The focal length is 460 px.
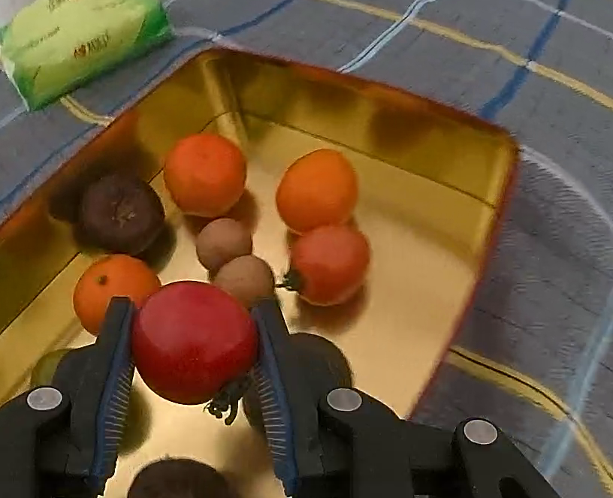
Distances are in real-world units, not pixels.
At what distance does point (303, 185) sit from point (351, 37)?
0.578ft

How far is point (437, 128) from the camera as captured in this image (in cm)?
20.1

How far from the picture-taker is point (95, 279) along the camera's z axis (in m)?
0.176

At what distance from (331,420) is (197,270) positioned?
0.471 ft

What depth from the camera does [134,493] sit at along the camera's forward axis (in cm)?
13.4

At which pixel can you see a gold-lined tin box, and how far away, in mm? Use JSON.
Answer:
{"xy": [475, 223], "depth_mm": 214}

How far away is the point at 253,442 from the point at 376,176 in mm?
141

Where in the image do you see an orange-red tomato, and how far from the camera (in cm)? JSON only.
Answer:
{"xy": [330, 265], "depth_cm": 17.9}

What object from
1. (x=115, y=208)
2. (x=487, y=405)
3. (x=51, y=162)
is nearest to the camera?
(x=487, y=405)

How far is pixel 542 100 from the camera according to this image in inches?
10.29

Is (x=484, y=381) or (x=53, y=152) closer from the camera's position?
(x=484, y=381)

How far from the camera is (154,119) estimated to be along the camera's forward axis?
8.82 inches

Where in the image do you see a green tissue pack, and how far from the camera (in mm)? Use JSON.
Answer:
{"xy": [85, 41], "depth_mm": 284}

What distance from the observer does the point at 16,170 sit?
0.259m

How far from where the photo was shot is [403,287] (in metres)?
0.202

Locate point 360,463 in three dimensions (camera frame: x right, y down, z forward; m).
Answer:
(0.011, 0.036, 0.071)

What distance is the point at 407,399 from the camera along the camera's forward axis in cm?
17.4

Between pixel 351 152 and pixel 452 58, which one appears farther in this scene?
pixel 452 58

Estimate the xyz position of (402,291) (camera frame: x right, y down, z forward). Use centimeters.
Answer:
(4.3, 1.9, 20.1)

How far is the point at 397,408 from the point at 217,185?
125 mm

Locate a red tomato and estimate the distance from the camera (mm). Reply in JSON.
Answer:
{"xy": [194, 340], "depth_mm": 102}
